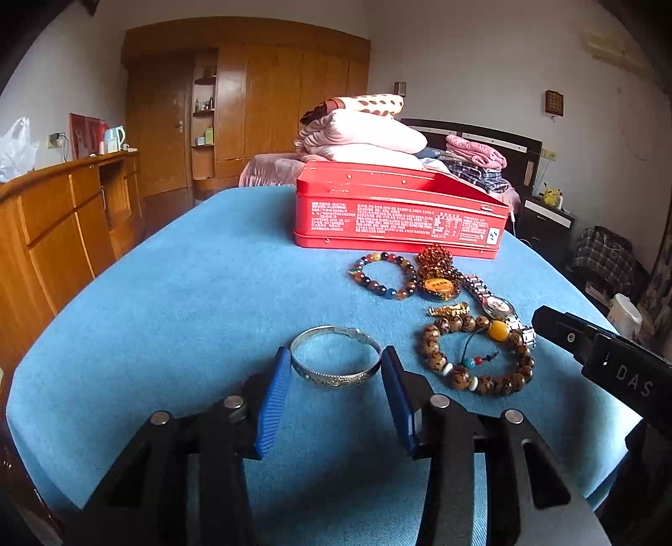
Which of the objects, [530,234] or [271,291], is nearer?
[271,291]

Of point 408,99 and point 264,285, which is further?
point 408,99

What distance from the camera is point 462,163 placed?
1604 mm

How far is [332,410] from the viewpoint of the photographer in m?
0.111

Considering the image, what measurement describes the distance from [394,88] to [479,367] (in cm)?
398.0

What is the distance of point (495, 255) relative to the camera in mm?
274

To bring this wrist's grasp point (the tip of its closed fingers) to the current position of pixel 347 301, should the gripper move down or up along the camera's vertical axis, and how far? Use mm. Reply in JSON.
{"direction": "up", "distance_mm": 24}

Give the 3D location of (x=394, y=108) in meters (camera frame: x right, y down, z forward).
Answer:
(0.328, -1.001, 1.182)

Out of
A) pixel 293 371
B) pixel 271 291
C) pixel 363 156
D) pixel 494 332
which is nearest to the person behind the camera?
pixel 293 371

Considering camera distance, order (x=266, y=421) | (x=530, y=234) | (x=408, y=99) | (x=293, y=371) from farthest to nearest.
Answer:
(x=408, y=99), (x=530, y=234), (x=293, y=371), (x=266, y=421)

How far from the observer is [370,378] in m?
0.129

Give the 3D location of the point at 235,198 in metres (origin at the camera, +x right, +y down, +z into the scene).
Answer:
(-0.185, -0.163, 0.434)

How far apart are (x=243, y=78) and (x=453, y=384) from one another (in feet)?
12.239

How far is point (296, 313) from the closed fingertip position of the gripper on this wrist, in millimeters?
51

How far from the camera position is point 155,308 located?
160 mm

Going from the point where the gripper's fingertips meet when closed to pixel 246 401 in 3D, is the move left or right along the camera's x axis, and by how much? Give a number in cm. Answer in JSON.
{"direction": "left", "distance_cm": 2.9}

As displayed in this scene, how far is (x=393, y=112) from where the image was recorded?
120.6 centimetres

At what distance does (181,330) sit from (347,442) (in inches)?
4.84

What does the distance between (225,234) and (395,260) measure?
0.197 meters

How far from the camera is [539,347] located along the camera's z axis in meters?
0.146

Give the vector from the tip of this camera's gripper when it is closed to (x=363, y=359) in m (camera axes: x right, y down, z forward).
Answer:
(0.015, 0.006, 0.009)

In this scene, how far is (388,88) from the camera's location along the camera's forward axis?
2.888 metres

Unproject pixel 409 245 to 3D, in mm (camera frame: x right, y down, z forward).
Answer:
(78, -44, 263)

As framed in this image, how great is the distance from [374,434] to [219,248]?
228 millimetres

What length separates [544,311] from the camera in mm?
124

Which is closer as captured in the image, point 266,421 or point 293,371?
point 266,421

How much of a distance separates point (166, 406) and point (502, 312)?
0.225 metres
